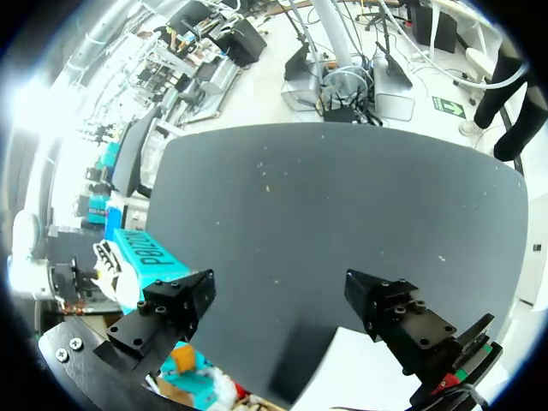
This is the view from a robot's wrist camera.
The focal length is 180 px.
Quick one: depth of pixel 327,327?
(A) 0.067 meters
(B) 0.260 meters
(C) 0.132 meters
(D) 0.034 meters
B
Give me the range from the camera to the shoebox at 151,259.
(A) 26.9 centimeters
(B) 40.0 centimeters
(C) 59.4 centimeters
B
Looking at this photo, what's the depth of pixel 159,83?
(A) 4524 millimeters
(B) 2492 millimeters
B
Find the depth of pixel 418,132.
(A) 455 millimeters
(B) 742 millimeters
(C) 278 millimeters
B
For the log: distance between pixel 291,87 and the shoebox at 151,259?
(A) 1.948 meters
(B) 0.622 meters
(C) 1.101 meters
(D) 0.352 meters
C
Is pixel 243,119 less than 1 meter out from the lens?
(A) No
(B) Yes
A
